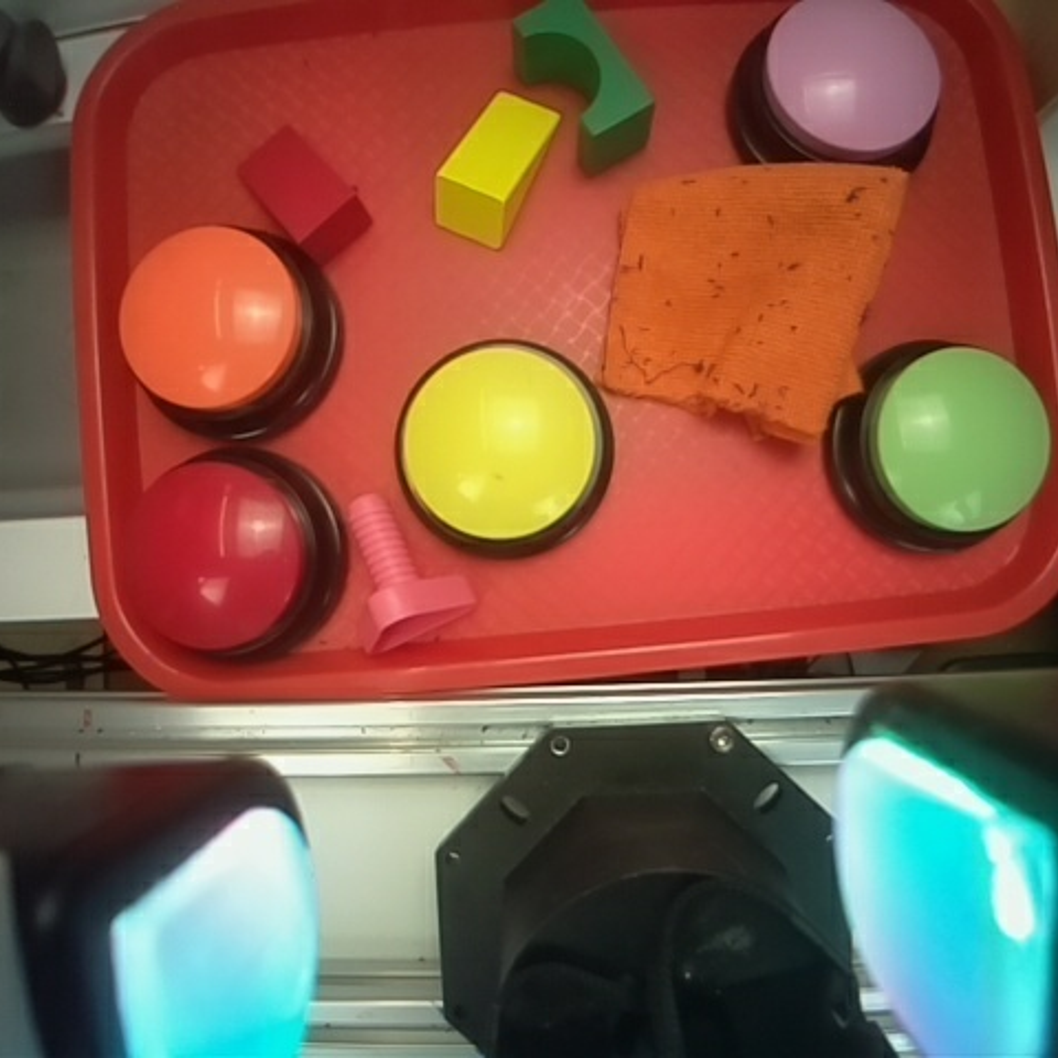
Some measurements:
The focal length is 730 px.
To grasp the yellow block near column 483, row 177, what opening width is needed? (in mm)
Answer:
31 mm.
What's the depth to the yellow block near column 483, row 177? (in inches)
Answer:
10.8 in.
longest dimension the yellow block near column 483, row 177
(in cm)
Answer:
5.9 cm.
